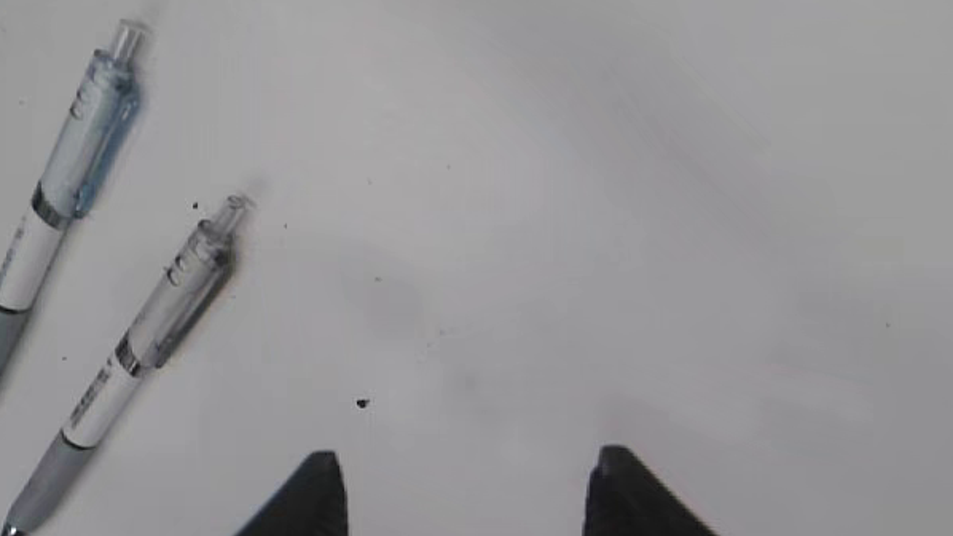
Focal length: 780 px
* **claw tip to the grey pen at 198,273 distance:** 5 in
